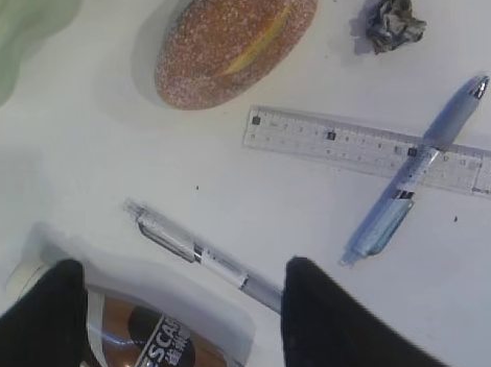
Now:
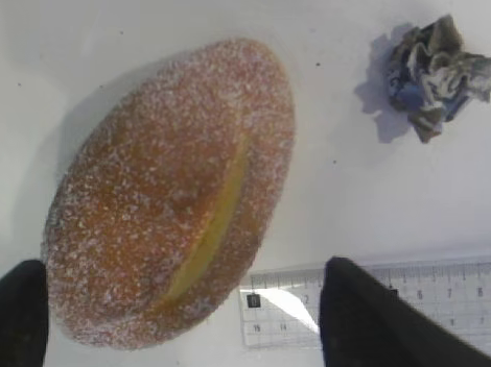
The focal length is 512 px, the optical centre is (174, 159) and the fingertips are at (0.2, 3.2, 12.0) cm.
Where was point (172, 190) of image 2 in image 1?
[250, 12]
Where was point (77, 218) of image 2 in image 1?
[200, 13]
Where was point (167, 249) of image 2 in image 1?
[237, 41]
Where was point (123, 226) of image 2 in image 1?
[221, 22]
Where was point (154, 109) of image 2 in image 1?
out of view
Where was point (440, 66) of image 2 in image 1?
[395, 13]
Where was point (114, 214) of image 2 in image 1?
[219, 15]
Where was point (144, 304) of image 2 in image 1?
[215, 69]
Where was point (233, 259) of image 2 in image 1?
[266, 58]
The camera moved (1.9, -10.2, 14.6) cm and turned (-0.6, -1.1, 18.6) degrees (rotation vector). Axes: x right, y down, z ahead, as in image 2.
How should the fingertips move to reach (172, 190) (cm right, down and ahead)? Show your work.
In image 1: (250, 12)
Lens distortion: small
With the camera's turn undone = (250, 12) rotated by (0.6, 1.1, -18.6) degrees = (208, -12)
Shift in y = -12 - 190 = -202 px
Pixels from centre = -12 - 159 = -171 px
Depth = (focal length · move down - pixels from centre · move ahead) / shift = (512 · (-10.2) - (-171) · 14.6) / (-202) = (-5222.4 - (-2496.6)) / (-202) = -2725.8 / (-202) = 13.5 cm
Right of the camera = (x - centre x) · depth / focal length = (172 - 174) · 13.5 / 512 = -0.1 cm
Down from the camera = (y - centre y) · depth / focal length = (190 - 159) · 13.5 / 512 = 0.8 cm
From the fingertips = (right, down, depth) - fingertips = (-0.1, 0.8, 13.5) - (0.2, 3.2, 12.0) = (-0.3, -2.4, 1.5) cm
Between the fingers? no
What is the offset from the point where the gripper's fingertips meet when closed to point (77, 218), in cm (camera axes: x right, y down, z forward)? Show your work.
In image 1: (200, 13)
Lens distortion: small
With the camera's turn undone = (200, 13) rotated by (0.6, 1.1, -18.6) degrees = (161, 5)
Shift in y = 5 - 218 = -213 px
Pixels from centre = 5 - 159 = -154 px
Depth = (focal length · move down - pixels from centre · move ahead) / shift = (512 · (-10.2) - (-154) · 14.6) / (-213) = (-5222.4 - (-2248.4)) / (-213) = -2974 / (-213) = 14.0 cm
Right of the camera = (x - centre x) · depth / focal length = (77 - 174) · 14.0 / 512 = -2.7 cm
Down from the camera = (y - centre y) · depth / focal length = (218 - 159) · 14.0 / 512 = 1.6 cm
From the fingertips = (right, down, depth) - fingertips = (-2.7, 1.6, 14.0) - (0.2, 3.2, 12.0) = (-2.9, -1.6, 2.0) cm
Between the fingers? no
